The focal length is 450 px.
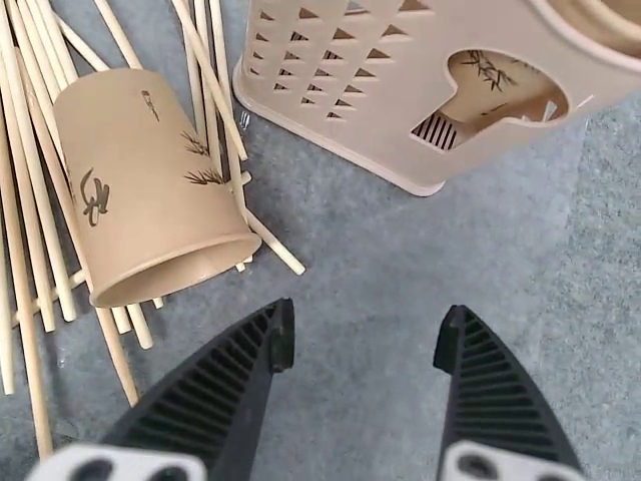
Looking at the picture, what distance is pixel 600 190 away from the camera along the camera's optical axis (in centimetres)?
30.7

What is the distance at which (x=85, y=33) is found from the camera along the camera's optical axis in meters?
0.24

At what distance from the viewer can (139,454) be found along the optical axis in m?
0.07

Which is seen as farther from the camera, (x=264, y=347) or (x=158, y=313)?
(x=158, y=313)

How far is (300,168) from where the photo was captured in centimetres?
26.0

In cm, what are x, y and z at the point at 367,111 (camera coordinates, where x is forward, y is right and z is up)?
(21.3, 1.8, 6.1)

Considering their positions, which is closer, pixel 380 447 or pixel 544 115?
pixel 544 115

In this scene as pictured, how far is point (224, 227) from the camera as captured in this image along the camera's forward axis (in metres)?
0.18

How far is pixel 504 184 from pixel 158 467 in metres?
0.27

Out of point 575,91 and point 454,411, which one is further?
point 575,91

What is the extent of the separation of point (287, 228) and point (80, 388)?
131mm

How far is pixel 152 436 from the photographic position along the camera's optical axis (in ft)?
0.27

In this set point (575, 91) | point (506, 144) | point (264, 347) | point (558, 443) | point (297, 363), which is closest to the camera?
point (558, 443)

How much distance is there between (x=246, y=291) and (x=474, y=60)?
0.517ft

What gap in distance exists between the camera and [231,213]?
18.8cm

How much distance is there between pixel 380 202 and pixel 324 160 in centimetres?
4.2

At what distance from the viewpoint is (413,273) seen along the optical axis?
269 millimetres

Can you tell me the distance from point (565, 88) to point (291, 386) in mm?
188

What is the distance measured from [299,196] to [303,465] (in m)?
0.15

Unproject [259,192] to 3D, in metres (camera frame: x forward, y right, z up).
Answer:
(0.253, -0.039, 0.027)

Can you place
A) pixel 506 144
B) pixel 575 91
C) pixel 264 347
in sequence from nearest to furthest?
1. pixel 264 347
2. pixel 575 91
3. pixel 506 144

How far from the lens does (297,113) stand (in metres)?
0.24

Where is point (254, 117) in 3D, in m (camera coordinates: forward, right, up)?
(0.257, -0.042, 0.070)
